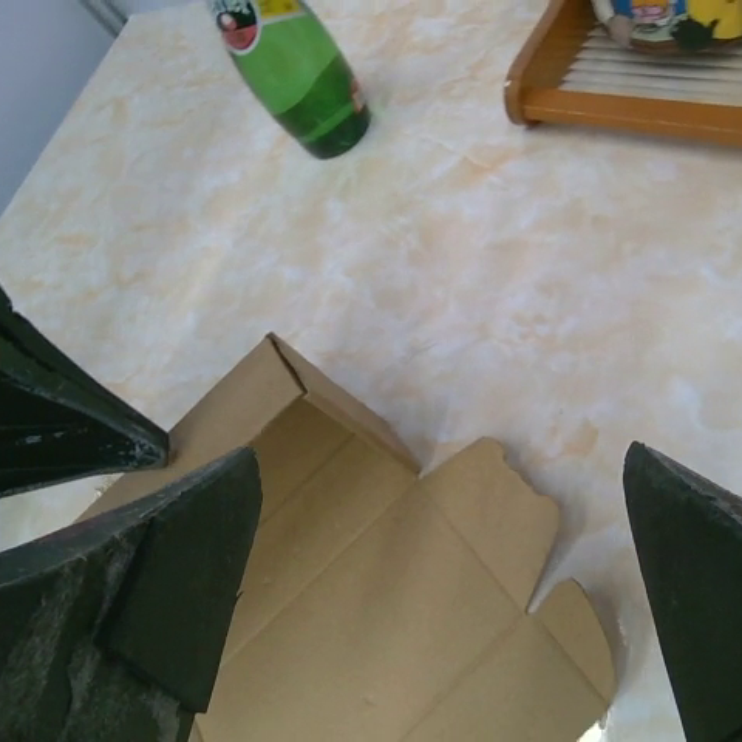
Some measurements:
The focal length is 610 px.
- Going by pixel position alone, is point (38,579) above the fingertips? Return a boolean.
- false
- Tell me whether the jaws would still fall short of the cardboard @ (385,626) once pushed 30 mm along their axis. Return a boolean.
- false
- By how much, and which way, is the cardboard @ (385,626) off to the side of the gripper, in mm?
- 32 mm left
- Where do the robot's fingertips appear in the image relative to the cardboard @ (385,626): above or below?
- above
